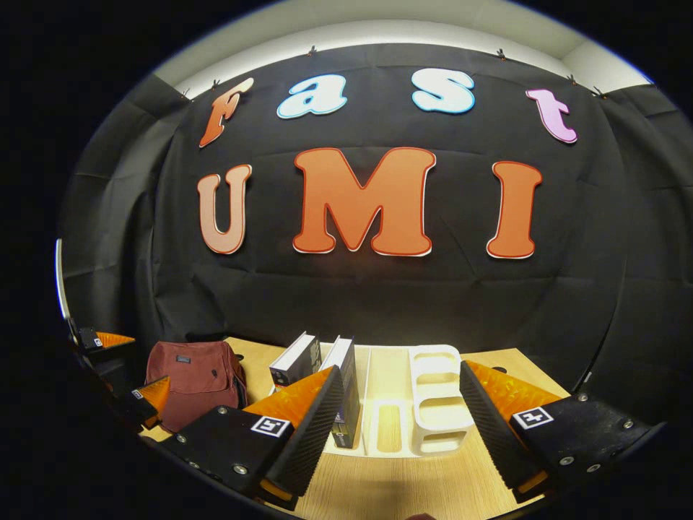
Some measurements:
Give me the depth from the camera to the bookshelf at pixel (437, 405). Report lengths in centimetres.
Approx. 28.1 centimetres
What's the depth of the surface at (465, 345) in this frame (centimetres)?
Approx. 61.1 centimetres
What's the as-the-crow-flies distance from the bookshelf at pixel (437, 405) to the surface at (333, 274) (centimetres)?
Approx. 43.5 centimetres
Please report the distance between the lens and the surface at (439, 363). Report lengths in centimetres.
Approx. 37.9 centimetres
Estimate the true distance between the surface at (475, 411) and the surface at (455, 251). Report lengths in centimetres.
Approx. 49.9 centimetres
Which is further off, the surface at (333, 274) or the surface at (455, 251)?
The surface at (333, 274)
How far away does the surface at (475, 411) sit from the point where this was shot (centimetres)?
Approx. 8.4 centimetres
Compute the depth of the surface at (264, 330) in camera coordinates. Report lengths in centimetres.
Approx. 75.2 centimetres
